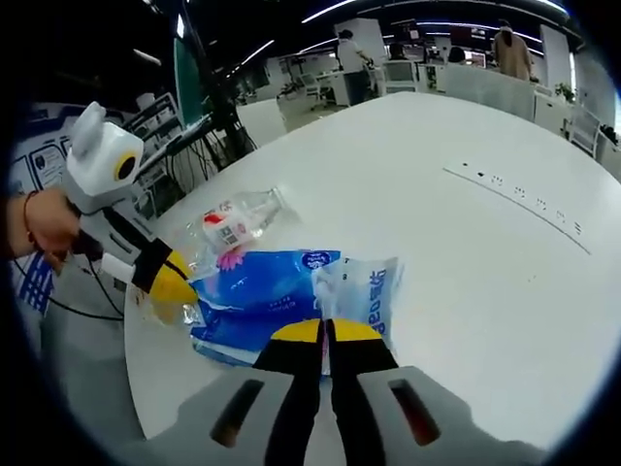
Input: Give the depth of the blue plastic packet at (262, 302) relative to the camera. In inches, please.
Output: About 5.7 inches from the camera.
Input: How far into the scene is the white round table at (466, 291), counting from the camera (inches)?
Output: Estimated at 5.5 inches.
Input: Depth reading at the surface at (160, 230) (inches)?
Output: Its depth is about 14.4 inches.
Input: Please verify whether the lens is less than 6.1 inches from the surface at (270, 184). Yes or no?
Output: no
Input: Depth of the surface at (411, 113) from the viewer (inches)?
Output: 19.2 inches.
